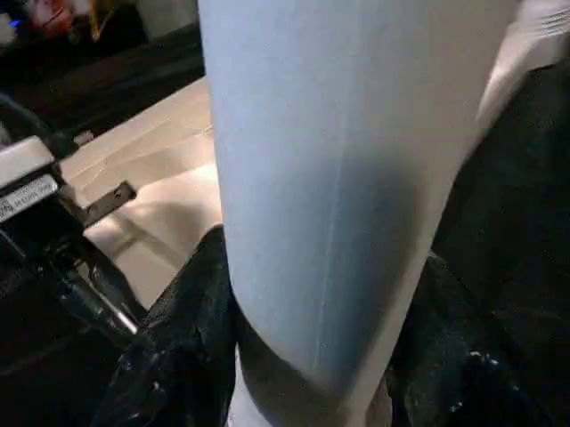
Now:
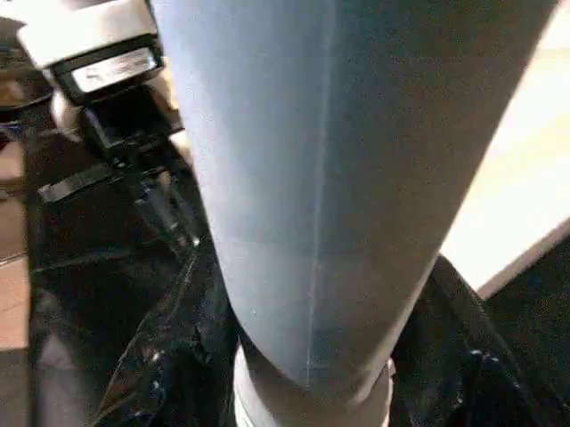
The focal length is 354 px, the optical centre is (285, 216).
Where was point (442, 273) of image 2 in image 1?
on the gripper
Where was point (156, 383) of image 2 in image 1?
on the gripper
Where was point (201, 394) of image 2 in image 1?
on the gripper
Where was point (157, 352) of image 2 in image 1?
on the gripper
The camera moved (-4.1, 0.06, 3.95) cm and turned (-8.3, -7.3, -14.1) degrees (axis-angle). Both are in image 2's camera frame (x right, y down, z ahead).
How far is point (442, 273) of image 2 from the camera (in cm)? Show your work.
Same point in image 1: it moves with the camera, so can't triangulate
Depth ≈ 7.6 cm
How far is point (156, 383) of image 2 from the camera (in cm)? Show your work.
Same point in image 1: it moves with the camera, so can't triangulate
Depth ≈ 5.4 cm
